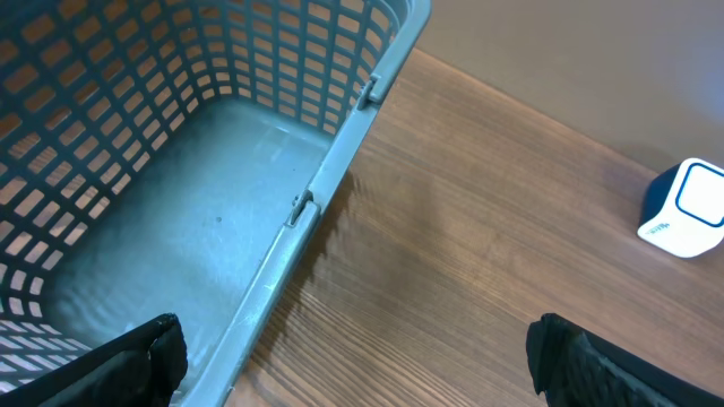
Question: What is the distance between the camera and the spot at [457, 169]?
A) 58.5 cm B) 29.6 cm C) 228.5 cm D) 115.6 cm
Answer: A) 58.5 cm

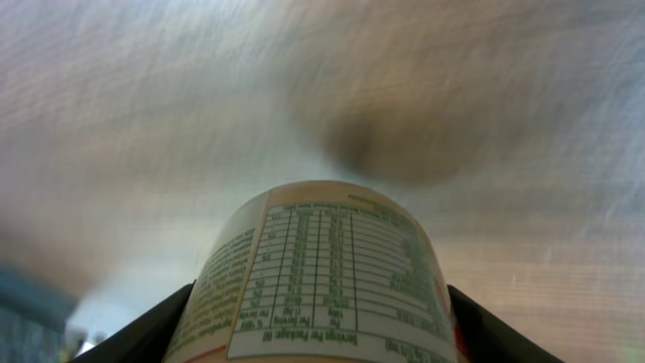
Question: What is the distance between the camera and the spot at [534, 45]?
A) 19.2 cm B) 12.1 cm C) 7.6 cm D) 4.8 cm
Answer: C) 7.6 cm

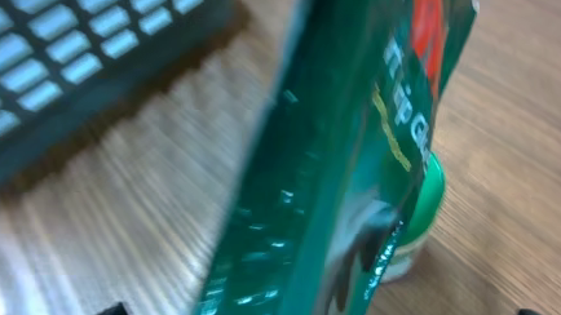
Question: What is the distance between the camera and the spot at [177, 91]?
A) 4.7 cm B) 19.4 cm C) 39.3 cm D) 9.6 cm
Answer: C) 39.3 cm

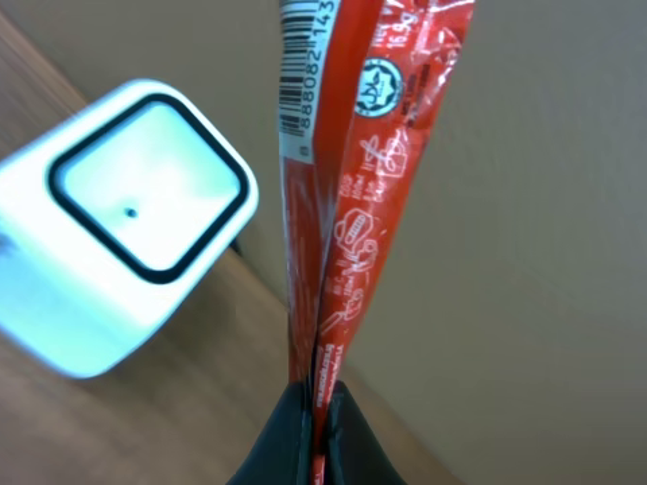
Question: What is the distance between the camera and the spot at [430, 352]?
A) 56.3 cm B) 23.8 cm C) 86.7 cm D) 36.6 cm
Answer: D) 36.6 cm

